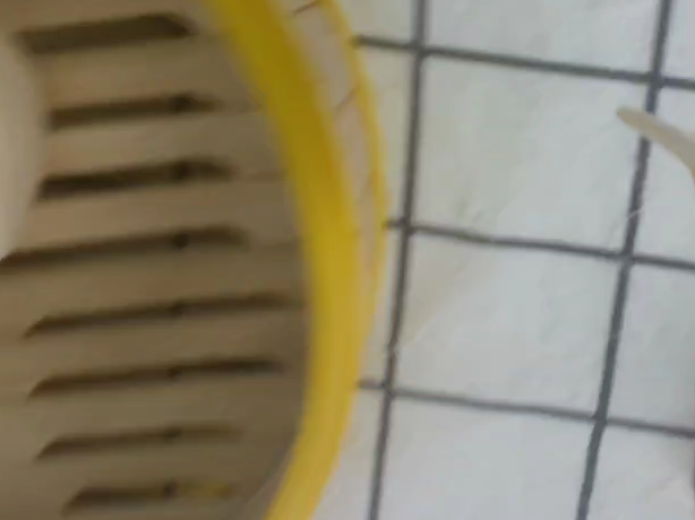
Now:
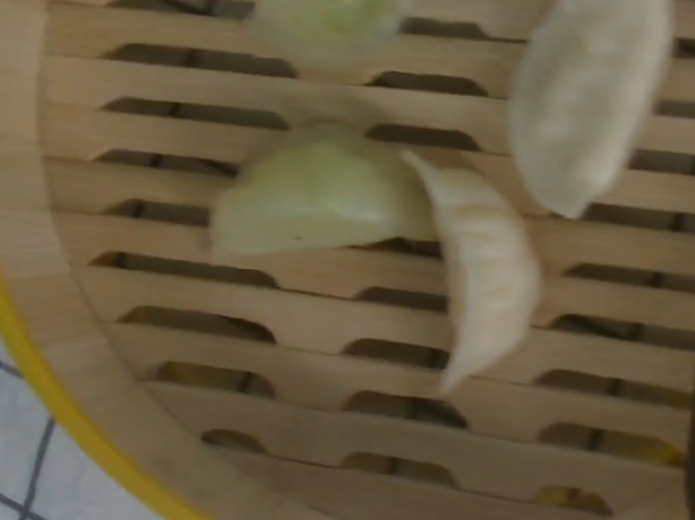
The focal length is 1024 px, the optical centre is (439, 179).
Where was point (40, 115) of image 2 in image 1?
out of view
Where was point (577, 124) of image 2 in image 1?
out of view
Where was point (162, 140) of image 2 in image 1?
out of view
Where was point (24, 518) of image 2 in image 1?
out of view
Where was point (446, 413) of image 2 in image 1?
out of view
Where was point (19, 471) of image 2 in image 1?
out of view
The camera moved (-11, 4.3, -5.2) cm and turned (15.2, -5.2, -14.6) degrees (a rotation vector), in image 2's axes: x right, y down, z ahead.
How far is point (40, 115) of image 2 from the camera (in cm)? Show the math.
In image 1: out of view, so can't triangulate
Depth ~ 27.9 cm
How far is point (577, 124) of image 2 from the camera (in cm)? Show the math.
In image 1: out of view, so can't triangulate
Depth ~ 23.8 cm
